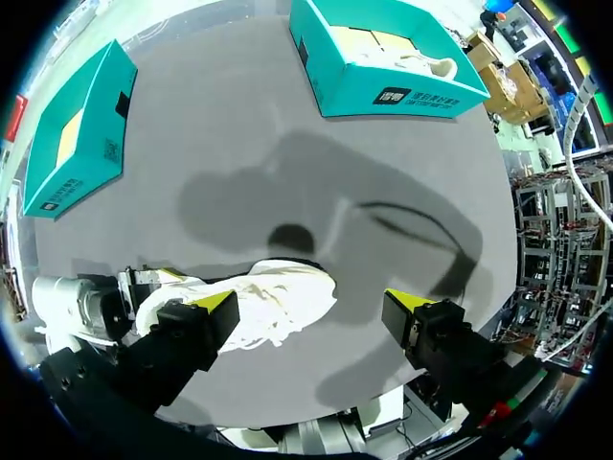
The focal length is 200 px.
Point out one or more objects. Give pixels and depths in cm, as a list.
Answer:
- sneaker (274, 291): 23.2 cm

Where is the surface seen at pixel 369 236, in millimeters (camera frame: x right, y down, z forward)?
(98, 26, 329)

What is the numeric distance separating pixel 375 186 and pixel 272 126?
0.203 meters

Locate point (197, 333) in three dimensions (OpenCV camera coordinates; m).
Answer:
(-0.044, 0.044, 0.061)

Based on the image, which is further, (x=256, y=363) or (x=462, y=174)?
(x=462, y=174)

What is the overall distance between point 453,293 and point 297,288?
0.374 m

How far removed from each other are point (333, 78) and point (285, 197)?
0.636ft

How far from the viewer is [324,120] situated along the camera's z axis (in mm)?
323

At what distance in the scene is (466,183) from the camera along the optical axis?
37.8 cm

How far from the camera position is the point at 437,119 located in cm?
36.9

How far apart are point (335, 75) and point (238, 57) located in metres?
0.240

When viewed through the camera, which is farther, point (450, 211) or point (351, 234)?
point (450, 211)

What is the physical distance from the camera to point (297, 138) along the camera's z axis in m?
0.314

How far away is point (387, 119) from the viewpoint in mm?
344

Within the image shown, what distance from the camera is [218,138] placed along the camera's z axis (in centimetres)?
29.3

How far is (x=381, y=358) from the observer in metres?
0.326

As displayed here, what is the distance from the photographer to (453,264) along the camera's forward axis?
1.185 ft
